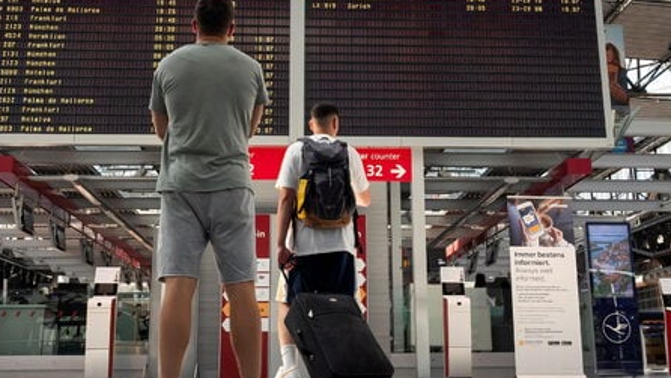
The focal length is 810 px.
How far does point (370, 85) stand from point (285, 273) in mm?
5813

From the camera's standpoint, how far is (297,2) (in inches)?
405

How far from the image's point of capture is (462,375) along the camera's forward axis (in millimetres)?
11074

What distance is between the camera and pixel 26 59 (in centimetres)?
985

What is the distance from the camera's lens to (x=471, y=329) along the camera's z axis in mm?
12378

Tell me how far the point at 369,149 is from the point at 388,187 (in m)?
3.45

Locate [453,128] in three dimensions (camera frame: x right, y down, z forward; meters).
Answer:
(1.47, -0.75, 9.99)

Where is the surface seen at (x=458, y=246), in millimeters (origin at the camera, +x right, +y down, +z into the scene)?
(3662, 1697, 24202)

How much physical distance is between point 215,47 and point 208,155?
0.51 meters

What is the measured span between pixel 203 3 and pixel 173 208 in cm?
96

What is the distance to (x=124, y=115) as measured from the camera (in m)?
9.69

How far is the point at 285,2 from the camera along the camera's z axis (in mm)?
10322

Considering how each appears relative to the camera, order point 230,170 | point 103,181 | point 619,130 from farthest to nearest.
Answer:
point 103,181, point 619,130, point 230,170

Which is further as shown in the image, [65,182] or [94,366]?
[65,182]

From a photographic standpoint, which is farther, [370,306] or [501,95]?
[370,306]

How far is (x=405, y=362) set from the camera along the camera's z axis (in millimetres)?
11901

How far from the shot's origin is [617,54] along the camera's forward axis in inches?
587

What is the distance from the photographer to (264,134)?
986cm

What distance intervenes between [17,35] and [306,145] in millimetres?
6846

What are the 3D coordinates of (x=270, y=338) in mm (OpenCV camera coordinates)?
(-913, 2070, 11345)

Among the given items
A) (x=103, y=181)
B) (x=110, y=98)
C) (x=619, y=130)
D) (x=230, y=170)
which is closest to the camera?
(x=230, y=170)

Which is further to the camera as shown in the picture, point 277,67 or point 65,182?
point 65,182

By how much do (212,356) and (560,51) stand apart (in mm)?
6726
